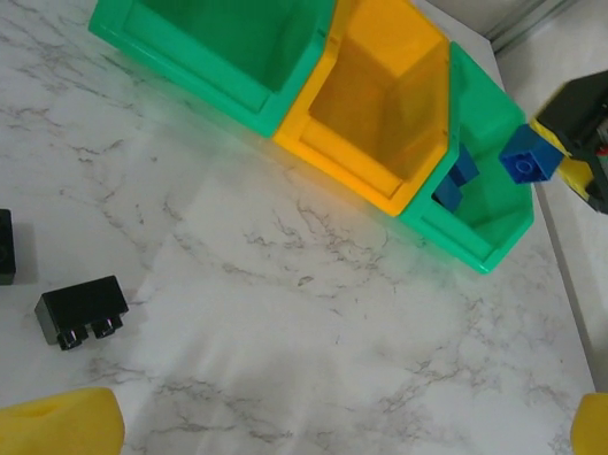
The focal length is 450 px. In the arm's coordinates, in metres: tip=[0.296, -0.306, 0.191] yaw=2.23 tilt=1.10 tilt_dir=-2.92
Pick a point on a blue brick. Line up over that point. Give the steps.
Blue brick: at (529, 157)
Spot straight below the gripper: (118, 445)
Gap right in the image ≈ 0.216 m
Gap up in the image ≈ 0.211 m
Image right, in the arm's axes = (cos(yaw), sin(yaw)) = (cos(2.23), sin(2.23)) = (-0.612, 0.790)
Image up, in the arm's axes = (-sin(yaw), cos(yaw)) = (-0.790, -0.612)
Move = gap right × image right + gap up × image up = 0.216 × (-0.612, 0.790) + 0.211 × (-0.790, -0.612) = (-0.299, 0.042) m
Target = tip + move = (0.296, -0.306) + (-0.299, 0.042) = (-0.003, -0.264) m
Distance to move = √((-0.299)² + 0.042²) = 0.302 m
Lined up before the move (within 0.02 m)? 0.302 ≥ 0.02, so no
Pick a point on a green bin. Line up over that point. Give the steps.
Green bin: at (493, 217)
Spot straight below the gripper: (118, 445)
Gap right in the image ≈ 0.288 m
Gap up in the image ≈ 0.222 m
Image right, in the arm's axes = (cos(yaw), sin(yaw)) = (cos(2.23), sin(2.23)) = (-0.612, 0.790)
Image up, in the arm's axes = (-sin(yaw), cos(yaw)) = (-0.790, -0.612)
Move = gap right × image right + gap up × image up = 0.288 × (-0.612, 0.790) + 0.222 × (-0.790, -0.612) = (-0.352, 0.092) m
Target = tip + move = (0.296, -0.306) + (-0.352, 0.092) = (-0.056, -0.214) m
Distance to move = √((-0.352)² + 0.092²) = 0.364 m
Lined up before the move (within 0.02 m)? 0.364 ≥ 0.02, so no
